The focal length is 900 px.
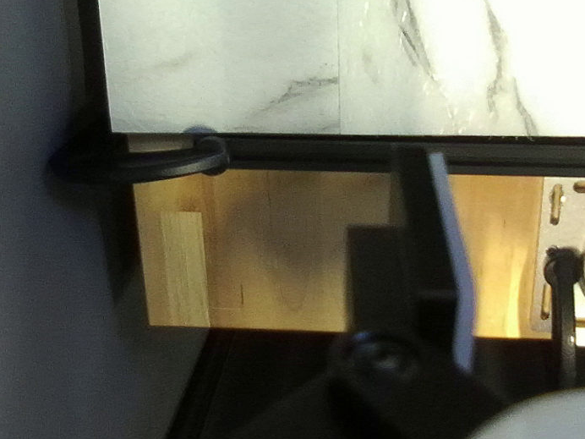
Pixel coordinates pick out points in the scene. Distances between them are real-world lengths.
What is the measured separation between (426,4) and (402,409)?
50.2 cm

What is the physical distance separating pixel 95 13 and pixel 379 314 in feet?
1.71

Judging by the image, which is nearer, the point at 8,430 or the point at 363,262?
the point at 363,262

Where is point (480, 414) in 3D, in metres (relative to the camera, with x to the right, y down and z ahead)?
(0.019, 0.019, 0.092)

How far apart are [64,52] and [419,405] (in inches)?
22.05

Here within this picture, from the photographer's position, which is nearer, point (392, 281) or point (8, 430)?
point (392, 281)

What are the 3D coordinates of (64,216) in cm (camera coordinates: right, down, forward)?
(-15.5, -0.2, 63.6)

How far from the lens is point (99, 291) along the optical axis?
71.0 centimetres

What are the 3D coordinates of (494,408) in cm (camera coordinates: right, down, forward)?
(2.0, 1.9, 9.1)

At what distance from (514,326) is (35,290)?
0.33m

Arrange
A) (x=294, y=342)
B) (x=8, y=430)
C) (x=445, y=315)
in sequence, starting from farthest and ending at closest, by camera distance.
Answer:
1. (x=294, y=342)
2. (x=8, y=430)
3. (x=445, y=315)

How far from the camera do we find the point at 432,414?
9.9 centimetres

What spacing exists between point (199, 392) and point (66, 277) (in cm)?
37.8

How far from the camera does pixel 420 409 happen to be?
100 millimetres

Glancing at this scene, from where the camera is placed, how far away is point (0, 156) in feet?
1.76

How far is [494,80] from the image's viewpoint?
1.930 feet

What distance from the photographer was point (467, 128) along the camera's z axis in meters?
0.60

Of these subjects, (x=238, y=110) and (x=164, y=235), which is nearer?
(x=238, y=110)

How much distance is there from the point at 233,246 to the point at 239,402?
1.166 ft

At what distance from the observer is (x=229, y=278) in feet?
2.26

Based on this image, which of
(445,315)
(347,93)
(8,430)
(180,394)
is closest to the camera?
(445,315)

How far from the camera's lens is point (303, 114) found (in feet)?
2.02

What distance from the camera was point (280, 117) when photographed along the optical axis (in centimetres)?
61.8
